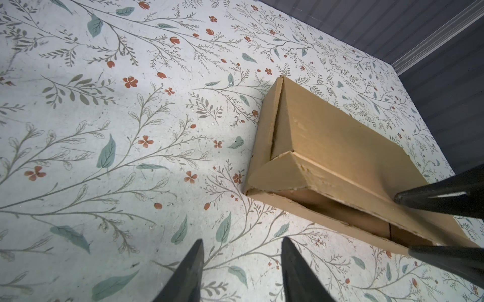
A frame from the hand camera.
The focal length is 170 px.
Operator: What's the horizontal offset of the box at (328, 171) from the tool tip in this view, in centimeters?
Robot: 8.1 centimeters right
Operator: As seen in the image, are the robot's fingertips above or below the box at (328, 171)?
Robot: below
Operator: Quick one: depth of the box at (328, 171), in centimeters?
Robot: 15.6 centimeters
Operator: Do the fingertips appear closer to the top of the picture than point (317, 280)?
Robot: yes
